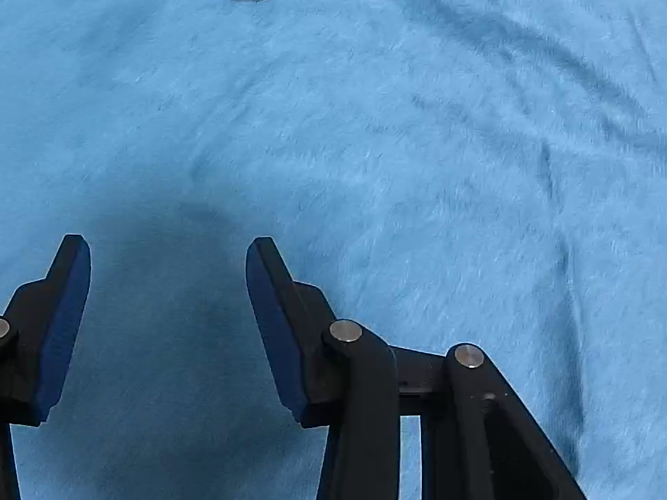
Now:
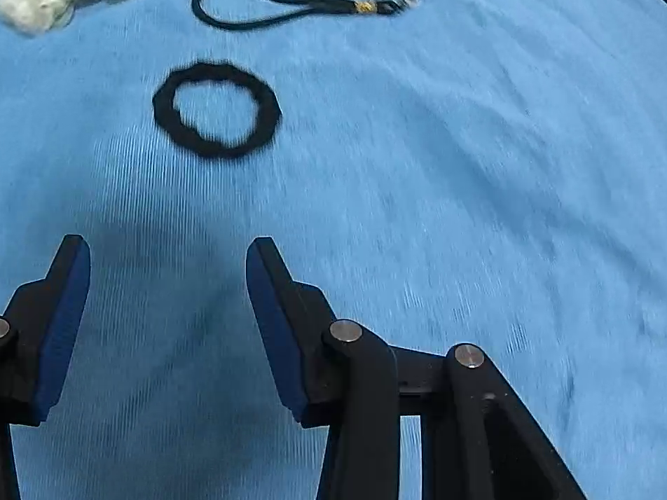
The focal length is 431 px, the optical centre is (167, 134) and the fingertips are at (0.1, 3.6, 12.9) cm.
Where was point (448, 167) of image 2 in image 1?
[419, 2]
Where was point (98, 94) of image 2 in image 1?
out of view
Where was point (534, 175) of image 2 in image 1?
[486, 6]
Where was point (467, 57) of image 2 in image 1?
out of view
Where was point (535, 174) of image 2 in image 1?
[487, 5]
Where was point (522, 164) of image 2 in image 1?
[476, 0]
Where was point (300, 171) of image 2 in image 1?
[305, 5]
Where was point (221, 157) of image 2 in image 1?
out of view
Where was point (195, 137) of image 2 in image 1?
out of view
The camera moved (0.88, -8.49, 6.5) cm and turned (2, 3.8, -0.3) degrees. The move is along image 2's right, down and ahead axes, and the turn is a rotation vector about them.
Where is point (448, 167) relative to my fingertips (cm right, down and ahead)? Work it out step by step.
Match in image 1: (419, 2)
Lens distortion: too large to triangulate
Depth by eye ≈ 16.5 cm
Right of the camera ≈ 12.7 cm
Down from the camera ≈ 1.5 cm
Offset = (right, down, depth) - fingertips = (12.7, 1.5, 16.5) - (0.1, 3.6, 12.9) = (12.6, -2.1, 3.6) cm
Would the fingertips close on that exact spot? no
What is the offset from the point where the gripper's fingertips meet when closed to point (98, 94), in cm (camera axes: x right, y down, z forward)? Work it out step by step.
Match in image 1: out of view, so can't triangulate
Depth by eye ≈ 22.6 cm
Right of the camera = (x - centre x) × depth / focal length = (98 - 167) × 22.6 / 431 = -3.6 cm
Down from the camera = (y - centre y) × depth / focal length = (94 - 134) × 22.6 / 431 = -2.1 cm
Offset = (right, down, depth) - fingertips = (-3.6, -2.1, 22.6) - (0.1, 3.6, 12.9) = (-3.7, -5.7, 9.7) cm
Would the fingertips close on that exact spot? no
